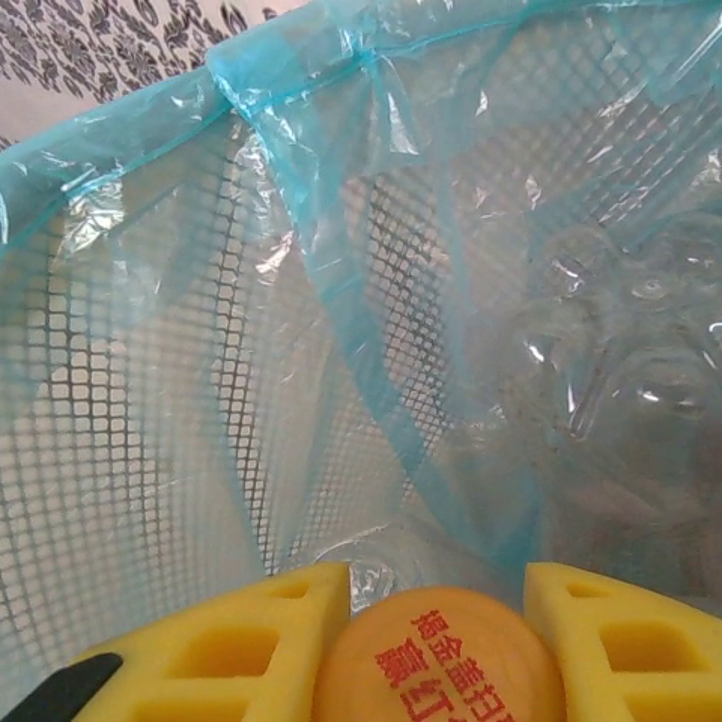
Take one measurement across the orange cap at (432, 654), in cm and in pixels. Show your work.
Physical size: about 2.5 cm
Edge pixels: (330, 654), (548, 654)
Size in pixels = 548 - 330 = 218 px
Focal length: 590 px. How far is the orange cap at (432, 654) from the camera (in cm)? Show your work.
Depth = focal length * physical size / size in pixels = 590 * 2.5 / 218 = 6.8 cm
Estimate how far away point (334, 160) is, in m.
0.11
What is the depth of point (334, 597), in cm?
7.7
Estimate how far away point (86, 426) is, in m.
0.10
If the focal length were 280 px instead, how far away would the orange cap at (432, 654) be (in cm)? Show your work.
Depth = focal length * physical size / size in pixels = 280 * 2.5 / 218 = 3.2 cm
